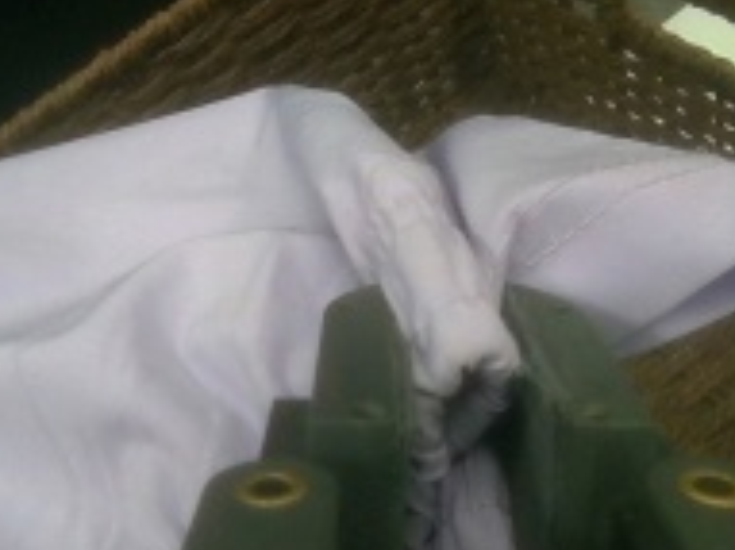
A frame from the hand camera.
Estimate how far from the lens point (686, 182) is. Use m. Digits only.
0.12
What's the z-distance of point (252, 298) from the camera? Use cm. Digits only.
15
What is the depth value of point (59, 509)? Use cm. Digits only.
12
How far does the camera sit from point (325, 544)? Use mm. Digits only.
62
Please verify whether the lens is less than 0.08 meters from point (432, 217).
No
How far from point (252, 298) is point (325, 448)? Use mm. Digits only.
74
